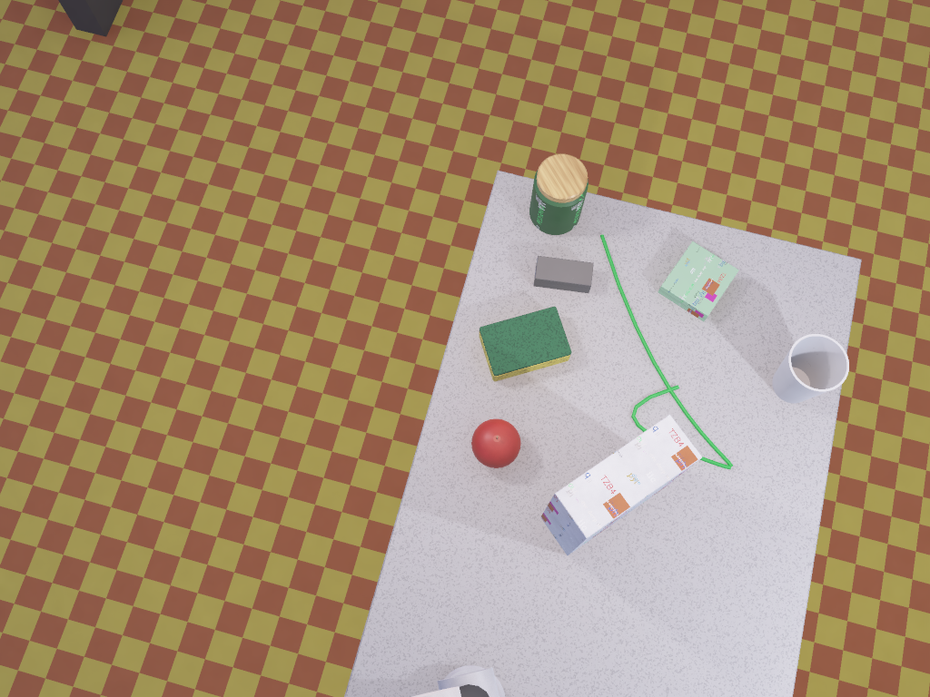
foreground pick, the spot at pixel 765,231 vs the cup at 812,368: The cup at 812,368.
the spot at pixel 783,387 depth from viewpoint: 1.3 meters.
farther of the spot at pixel 322,7 and the sponge at 524,343: The spot at pixel 322,7.
the cup at 812,368 ↔ the box at 697,281 distance: 0.2 meters.
the box at 697,281 vs the spot at pixel 579,531 depth delta: 0.3 meters.
